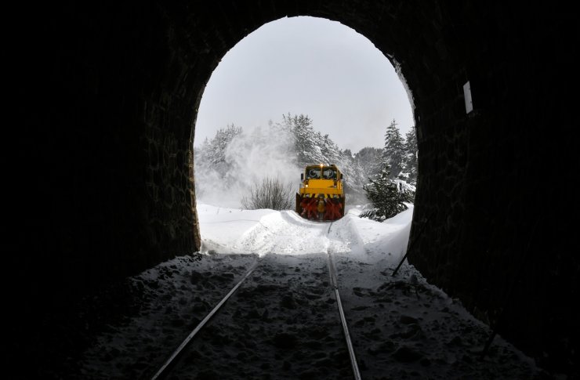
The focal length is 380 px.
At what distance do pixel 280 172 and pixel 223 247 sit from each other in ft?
137

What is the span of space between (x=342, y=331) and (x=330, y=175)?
1749 cm

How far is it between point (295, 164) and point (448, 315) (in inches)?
1871

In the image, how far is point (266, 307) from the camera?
498cm

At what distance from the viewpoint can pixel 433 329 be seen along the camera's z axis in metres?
4.30

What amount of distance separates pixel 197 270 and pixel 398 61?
17.7 ft

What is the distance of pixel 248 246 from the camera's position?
10.3 m

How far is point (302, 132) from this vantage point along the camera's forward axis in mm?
53688

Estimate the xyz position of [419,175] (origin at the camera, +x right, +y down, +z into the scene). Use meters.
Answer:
(2.68, -0.31, 7.85)

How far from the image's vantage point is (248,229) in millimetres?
11750

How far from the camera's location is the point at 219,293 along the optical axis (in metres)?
5.52

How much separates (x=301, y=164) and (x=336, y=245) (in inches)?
1636

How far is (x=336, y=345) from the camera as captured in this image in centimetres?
382

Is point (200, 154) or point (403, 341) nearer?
point (403, 341)

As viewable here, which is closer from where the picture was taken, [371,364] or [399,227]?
[371,364]

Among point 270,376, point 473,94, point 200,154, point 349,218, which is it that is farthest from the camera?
point 200,154

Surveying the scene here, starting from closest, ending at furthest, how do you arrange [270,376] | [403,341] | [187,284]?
[270,376] → [403,341] → [187,284]

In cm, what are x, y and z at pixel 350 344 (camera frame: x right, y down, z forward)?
(59, 150, 370)

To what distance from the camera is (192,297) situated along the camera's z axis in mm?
5324

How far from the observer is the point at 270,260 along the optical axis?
8.18 m

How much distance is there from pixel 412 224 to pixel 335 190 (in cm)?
1275

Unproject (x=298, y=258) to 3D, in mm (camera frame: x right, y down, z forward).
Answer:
(184, 1543, 8500)

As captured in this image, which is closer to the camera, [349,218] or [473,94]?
[473,94]
